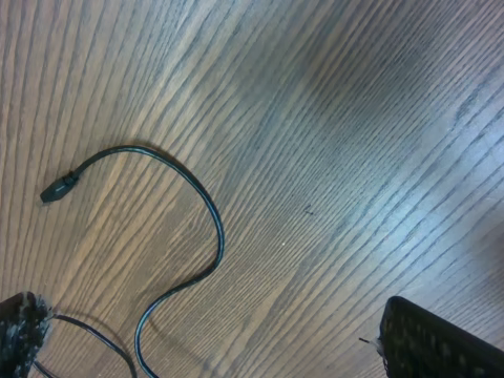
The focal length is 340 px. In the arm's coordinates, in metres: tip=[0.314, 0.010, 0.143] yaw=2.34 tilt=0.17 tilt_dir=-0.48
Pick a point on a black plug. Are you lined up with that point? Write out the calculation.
Black plug: pixel (63, 185)
Where the gripper would land: (255, 134)
Offset right in the image ≈ -0.153 m
Offset up in the image ≈ -0.052 m
Image right, in the arm's axes = (cos(yaw), sin(yaw)) = (cos(2.34), sin(2.34)) = (-0.696, 0.718)
Image up, in the arm's axes = (-sin(yaw), cos(yaw)) = (-0.718, -0.696)
Move = offset right * image right + offset up * image up = -0.153 * (-0.696, 0.718) + (-0.052) * (-0.718, -0.696) = (0.144, -0.074) m
Goal = tip + move = (0.314, 0.010) + (0.144, -0.074) = (0.458, -0.064) m
Length of the move = sqrt(0.144^2 + (-0.074)^2) = 0.162 m
Lined up (within 0.02 m)? 0.162 >= 0.02, so no
